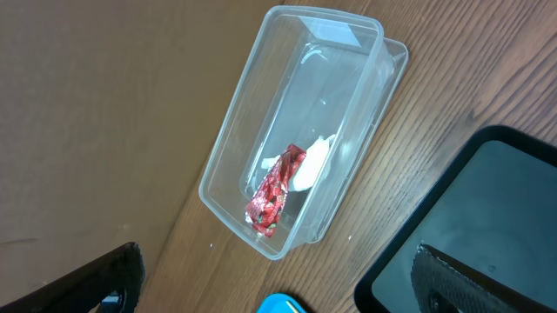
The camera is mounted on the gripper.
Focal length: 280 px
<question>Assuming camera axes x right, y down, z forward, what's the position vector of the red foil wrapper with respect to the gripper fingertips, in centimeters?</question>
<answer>[-1.7, 4.2, 31.4]</answer>
